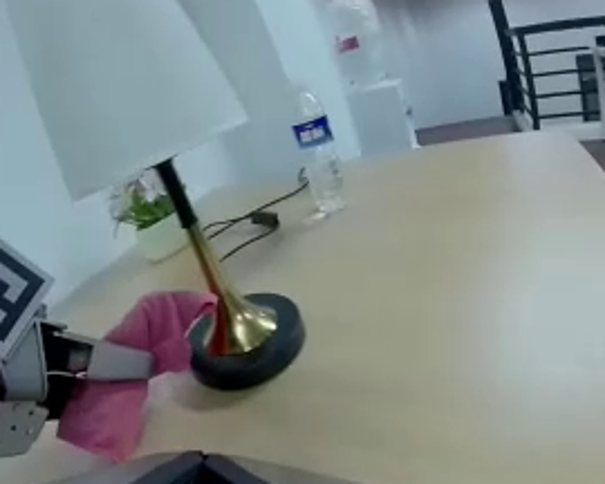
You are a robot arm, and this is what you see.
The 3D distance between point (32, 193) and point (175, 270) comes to forty-three centimetres.
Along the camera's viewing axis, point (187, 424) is twenty-six centimetres out.
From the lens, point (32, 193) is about sixty-three centimetres away.
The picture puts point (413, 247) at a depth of forty-four centimetres.
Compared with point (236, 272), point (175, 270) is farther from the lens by nine centimetres.
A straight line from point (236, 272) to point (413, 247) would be twenty-six centimetres long.
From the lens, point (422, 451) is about twenty centimetres away.
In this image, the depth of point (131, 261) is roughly seventy-five centimetres.
